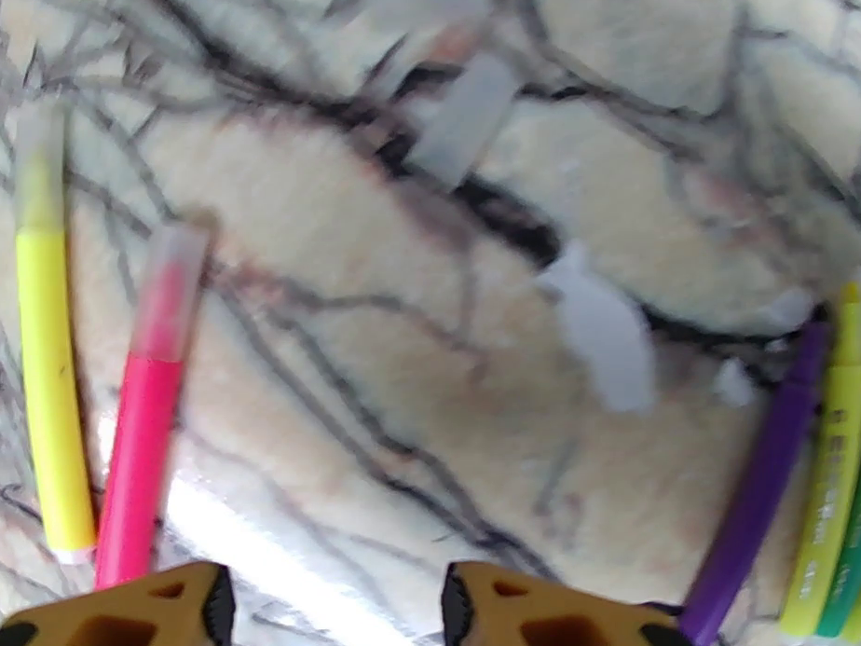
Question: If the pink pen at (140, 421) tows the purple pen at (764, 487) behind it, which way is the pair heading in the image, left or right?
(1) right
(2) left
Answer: 2

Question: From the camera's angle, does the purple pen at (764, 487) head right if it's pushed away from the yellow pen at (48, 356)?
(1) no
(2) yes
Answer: 2

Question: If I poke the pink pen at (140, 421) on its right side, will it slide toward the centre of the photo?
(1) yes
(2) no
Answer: 2

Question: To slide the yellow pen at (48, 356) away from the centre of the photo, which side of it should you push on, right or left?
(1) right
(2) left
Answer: 1

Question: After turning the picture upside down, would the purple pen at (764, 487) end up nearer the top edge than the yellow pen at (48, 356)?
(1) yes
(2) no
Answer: 1

